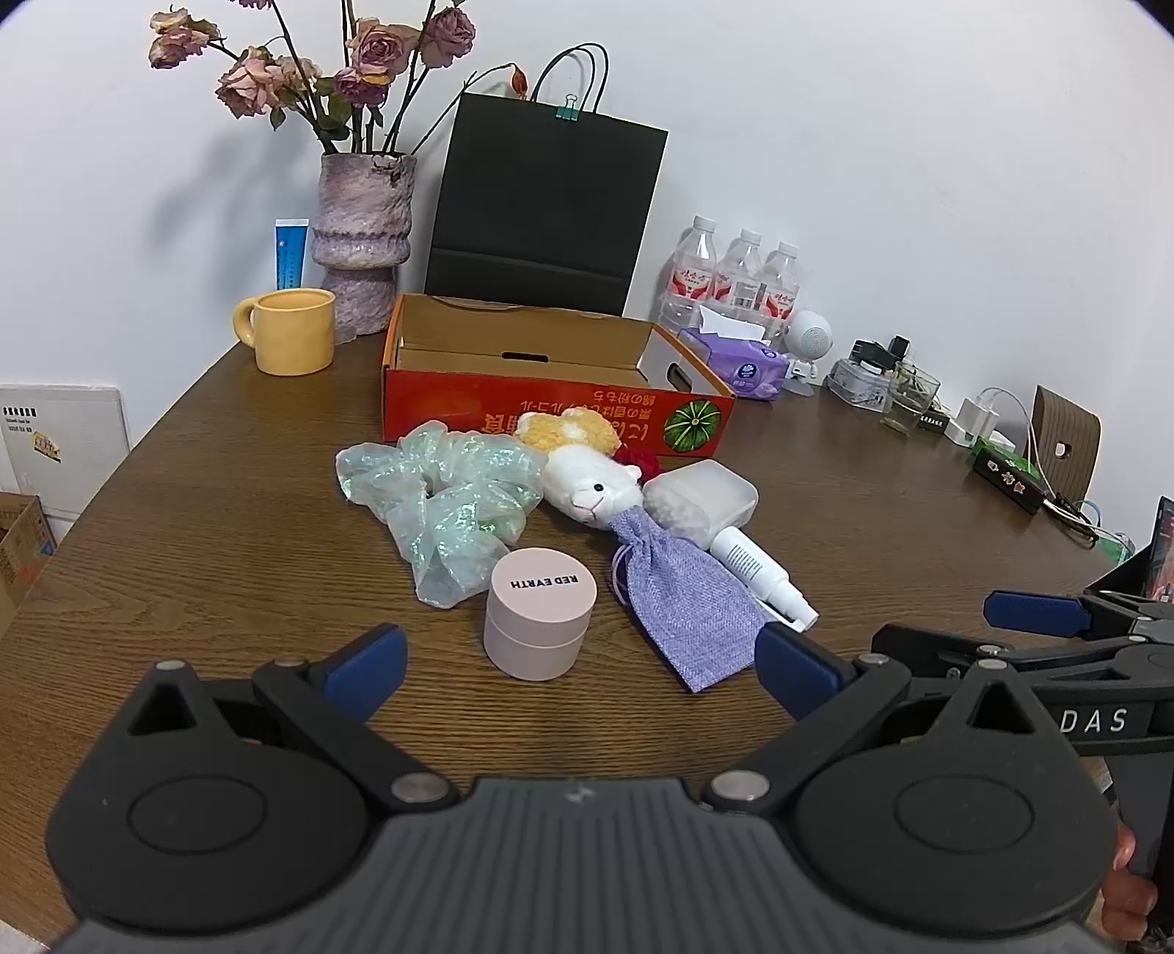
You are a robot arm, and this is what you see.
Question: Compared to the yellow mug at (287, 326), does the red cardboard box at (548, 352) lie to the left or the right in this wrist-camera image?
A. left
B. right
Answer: B

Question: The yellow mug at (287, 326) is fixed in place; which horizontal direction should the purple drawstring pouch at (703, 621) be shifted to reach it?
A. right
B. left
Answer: B

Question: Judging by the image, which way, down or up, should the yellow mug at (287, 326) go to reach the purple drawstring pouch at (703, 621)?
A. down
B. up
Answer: A

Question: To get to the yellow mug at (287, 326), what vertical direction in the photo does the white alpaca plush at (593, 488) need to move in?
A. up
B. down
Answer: A

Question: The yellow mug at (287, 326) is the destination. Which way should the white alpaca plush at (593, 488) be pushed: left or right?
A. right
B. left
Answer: B

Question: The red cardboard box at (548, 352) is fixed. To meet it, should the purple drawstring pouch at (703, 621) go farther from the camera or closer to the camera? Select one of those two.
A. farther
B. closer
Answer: A

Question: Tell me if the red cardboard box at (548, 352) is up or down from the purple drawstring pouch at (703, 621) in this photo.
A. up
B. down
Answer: A

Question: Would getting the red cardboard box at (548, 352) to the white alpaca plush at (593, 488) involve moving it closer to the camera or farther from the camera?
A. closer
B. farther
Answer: A

